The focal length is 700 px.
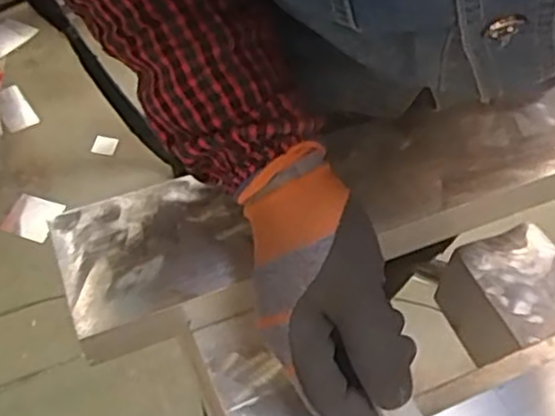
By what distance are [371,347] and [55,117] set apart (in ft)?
4.379

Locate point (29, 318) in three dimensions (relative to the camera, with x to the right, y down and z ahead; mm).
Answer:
(-453, 201, 1277)

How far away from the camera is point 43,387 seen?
3.931ft

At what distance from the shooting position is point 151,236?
1.555 ft

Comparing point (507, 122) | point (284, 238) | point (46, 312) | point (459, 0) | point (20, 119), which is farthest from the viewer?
point (20, 119)

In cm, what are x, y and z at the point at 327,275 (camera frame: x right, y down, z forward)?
(2.7, 3.6, 37.5)

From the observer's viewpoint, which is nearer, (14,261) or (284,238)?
(284,238)

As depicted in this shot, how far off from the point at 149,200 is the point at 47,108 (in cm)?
121.3

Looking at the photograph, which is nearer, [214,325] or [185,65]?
[185,65]

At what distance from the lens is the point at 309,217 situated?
385mm

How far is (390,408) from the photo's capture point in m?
0.386

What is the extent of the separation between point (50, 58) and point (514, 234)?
1.318 m

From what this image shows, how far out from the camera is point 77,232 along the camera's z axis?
0.471 meters

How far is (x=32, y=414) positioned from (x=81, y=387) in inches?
3.42

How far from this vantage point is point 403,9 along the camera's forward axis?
0.268 meters

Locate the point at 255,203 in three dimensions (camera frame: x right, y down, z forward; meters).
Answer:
(-0.012, -0.003, 0.403)

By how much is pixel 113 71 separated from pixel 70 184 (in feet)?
0.845

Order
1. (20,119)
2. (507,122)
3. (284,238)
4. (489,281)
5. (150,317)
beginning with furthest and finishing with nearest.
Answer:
(20,119), (489,281), (507,122), (150,317), (284,238)

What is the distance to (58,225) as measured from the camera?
47.4cm

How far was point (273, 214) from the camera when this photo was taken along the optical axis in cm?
39.2

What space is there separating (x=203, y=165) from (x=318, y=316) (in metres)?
0.111

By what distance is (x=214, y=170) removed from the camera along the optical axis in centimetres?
41.4

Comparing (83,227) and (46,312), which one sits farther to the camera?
(46,312)
